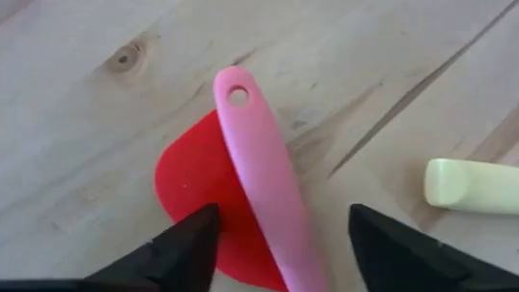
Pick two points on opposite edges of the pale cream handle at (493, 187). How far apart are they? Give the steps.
Physical size ≈ 1.8 cm
Opposite edges: (491, 213), (496, 164)
Size in the image = √((496 - 491)² + (213 - 164)²) = 49 px
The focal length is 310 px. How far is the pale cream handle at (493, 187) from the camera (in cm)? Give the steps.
Depth = focal length · physical size / size in the image = 310 · 1.8 / 49 = 11.4 cm
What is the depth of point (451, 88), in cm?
12.5
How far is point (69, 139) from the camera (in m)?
0.109
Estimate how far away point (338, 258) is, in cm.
11.8
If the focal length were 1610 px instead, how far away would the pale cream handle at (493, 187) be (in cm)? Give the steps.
Depth = focal length · physical size / size in the image = 1610 · 1.8 / 49 = 59.1 cm
